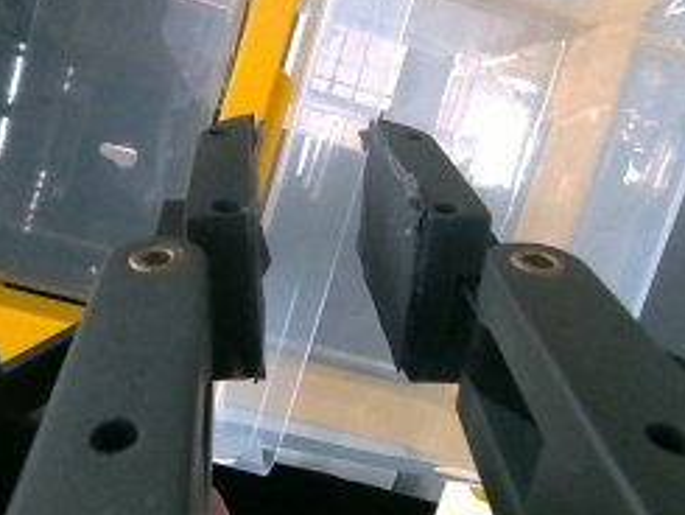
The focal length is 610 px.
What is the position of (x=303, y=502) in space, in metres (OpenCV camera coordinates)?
(-0.075, 0.444, 1.122)

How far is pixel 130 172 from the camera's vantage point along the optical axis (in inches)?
6.46

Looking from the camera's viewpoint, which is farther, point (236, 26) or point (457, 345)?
point (236, 26)

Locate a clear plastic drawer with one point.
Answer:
[518, 116]

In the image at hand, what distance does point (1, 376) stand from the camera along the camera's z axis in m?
0.062

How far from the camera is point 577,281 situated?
0.267 ft

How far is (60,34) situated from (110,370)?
12.9 centimetres

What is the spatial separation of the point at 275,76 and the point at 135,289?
0.335 feet

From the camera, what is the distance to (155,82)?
0.161 metres

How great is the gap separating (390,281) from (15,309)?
106mm

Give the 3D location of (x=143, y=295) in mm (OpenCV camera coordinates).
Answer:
(-24, 5, 72)

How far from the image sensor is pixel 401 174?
100mm

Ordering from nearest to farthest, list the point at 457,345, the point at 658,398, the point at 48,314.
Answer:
the point at 658,398
the point at 457,345
the point at 48,314

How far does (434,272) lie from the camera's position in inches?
3.62

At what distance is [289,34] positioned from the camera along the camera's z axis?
15.9cm

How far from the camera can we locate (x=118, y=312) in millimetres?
69

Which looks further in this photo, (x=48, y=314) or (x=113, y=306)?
(x=48, y=314)

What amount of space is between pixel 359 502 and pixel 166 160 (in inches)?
43.55
